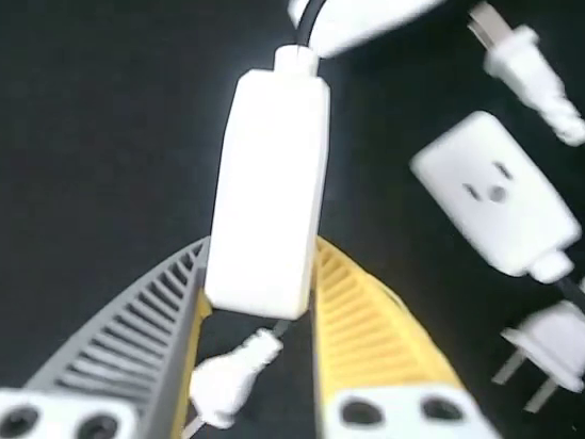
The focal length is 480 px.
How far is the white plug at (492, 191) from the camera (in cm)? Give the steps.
Physical span: about 5.8 cm
Edge pixels: (446, 133), (559, 276)
Span in pixels = sqrt((559 - 446)^2 + (276 - 133)^2) = 182 px
Distance from the camera = focal length * physical span / span in pixels = 480 * 5.8 / 182 = 15.3 cm
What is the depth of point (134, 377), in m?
0.081
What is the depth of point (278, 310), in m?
0.106
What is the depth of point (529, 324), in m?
0.167
